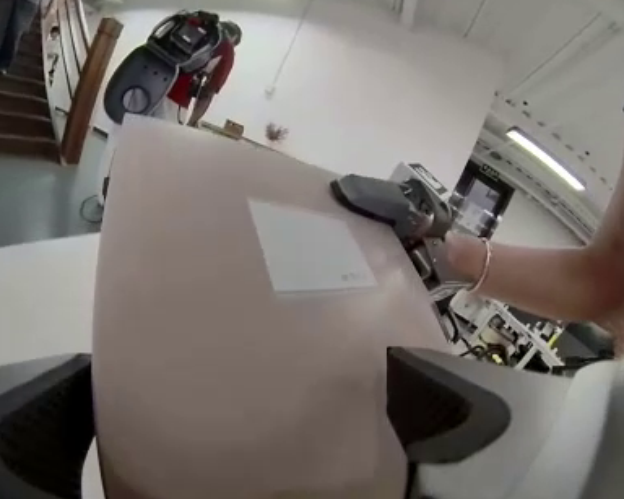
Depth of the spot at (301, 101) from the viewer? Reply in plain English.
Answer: The camera's distance to the spot at (301, 101) comes out to 2.16 m.
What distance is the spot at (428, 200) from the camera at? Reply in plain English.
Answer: In this image, the depth of the spot at (428, 200) is roughly 0.25 m.
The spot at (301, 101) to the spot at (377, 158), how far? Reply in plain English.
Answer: The spot at (377, 158) lies at a distance from the spot at (301, 101) of about 0.91 m.
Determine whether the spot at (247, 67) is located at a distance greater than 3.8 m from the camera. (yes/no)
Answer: no
